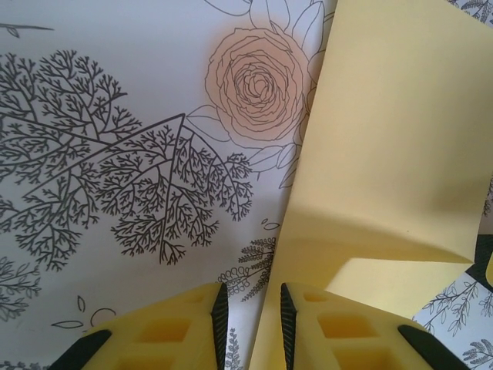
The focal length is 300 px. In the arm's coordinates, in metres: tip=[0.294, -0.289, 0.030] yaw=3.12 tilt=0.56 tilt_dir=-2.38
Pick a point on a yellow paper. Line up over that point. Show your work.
Yellow paper: at (379, 231)
Going straight down, the gripper lands at: (238, 279)
Gap right in the picture ~ 0.059 m
Gap up in the picture ~ 0.012 m
Picture right, in the arm's axes = (cos(yaw), sin(yaw)) = (cos(3.12), sin(3.12)) = (-1.000, 0.022)
Picture up, in the arm's axes = (-sin(yaw), cos(yaw)) = (-0.022, -1.000)
Move = gap right * picture right + gap up * picture up = 0.059 * (-1.000, 0.022) + 0.012 * (-0.022, -1.000) = (-0.059, -0.011) m
New position = tip + move = (0.294, -0.289) + (-0.059, -0.011) = (0.235, -0.300) m
Length of the move = sqrt((-0.059)**2 + (-0.011)**2) = 0.060 m
Lined up before the move (within 0.02 m)? 0.060 >= 0.02, so no
